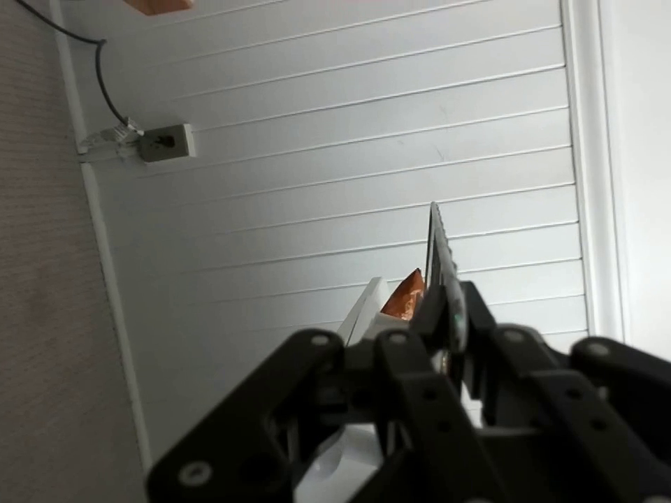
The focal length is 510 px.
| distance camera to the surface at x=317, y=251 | 1.2 metres |
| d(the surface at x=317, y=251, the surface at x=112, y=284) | 0.5 metres |
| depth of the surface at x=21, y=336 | 1.0 metres |
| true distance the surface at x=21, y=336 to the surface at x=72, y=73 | 0.6 metres |
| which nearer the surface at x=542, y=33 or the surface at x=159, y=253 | the surface at x=542, y=33 |
